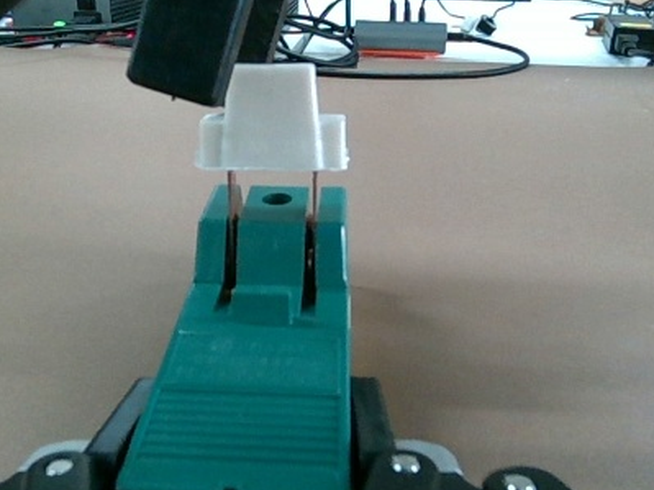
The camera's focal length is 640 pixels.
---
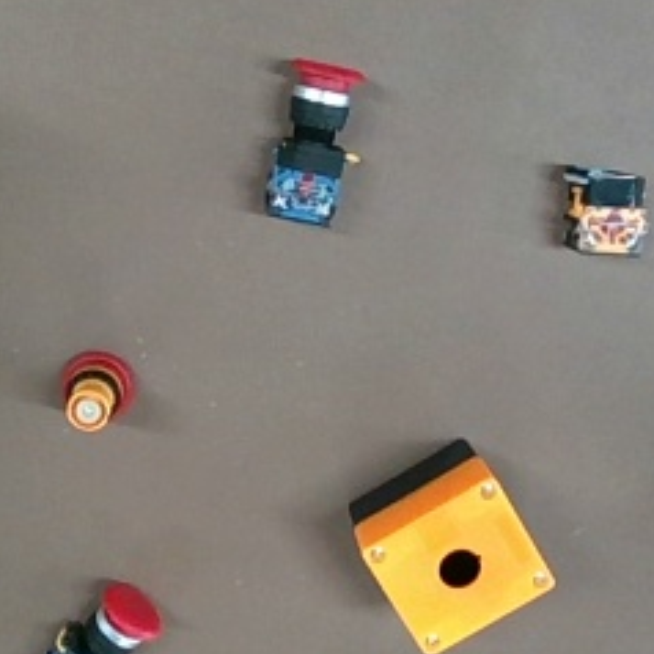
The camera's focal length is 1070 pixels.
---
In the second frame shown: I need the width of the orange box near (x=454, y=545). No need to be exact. 79 mm
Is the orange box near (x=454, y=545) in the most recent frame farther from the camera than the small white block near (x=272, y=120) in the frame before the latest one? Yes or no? yes
